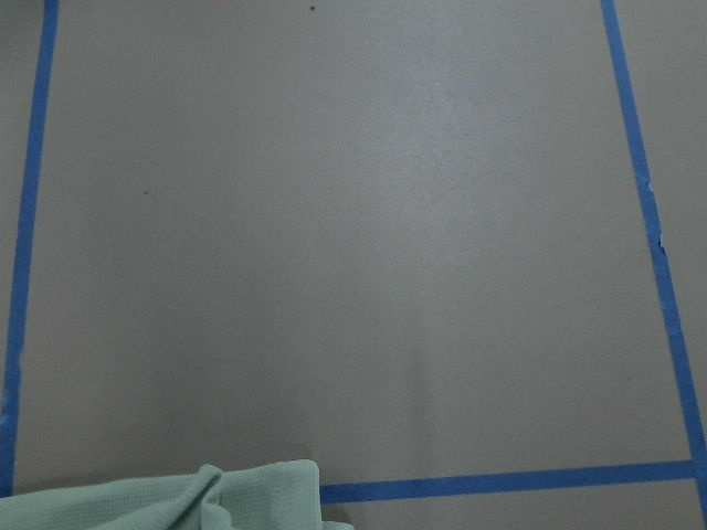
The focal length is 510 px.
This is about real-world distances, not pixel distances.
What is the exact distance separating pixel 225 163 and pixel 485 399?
0.719ft

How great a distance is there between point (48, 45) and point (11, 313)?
0.187 meters

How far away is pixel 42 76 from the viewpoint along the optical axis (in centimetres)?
34.7

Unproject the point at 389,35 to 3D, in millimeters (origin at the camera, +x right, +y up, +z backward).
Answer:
(24, 161, -361)

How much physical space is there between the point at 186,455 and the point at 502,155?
26.9cm

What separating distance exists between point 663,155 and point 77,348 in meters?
0.392

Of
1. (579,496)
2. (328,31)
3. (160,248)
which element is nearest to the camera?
(579,496)

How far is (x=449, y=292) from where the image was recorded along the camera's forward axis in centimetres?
31.5

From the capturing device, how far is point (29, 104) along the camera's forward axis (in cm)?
34.2

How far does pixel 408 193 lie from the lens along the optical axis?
0.331m

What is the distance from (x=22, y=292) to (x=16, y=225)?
4.4cm

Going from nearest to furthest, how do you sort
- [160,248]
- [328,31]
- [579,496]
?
[579,496] → [160,248] → [328,31]

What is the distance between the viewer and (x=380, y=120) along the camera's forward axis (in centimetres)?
34.4

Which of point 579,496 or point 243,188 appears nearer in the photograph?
point 579,496

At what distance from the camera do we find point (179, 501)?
11.00 inches

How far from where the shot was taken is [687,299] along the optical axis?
12.50 inches

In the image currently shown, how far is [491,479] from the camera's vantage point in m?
0.288

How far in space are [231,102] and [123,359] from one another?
0.180 meters

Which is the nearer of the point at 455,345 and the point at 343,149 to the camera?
the point at 455,345

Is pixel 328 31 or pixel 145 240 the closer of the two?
pixel 145 240

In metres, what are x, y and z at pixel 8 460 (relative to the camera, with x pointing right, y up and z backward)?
(-0.195, -0.111, -0.285)

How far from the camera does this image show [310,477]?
0.283 metres

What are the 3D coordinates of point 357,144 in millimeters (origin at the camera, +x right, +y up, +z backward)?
(2, 79, -339)
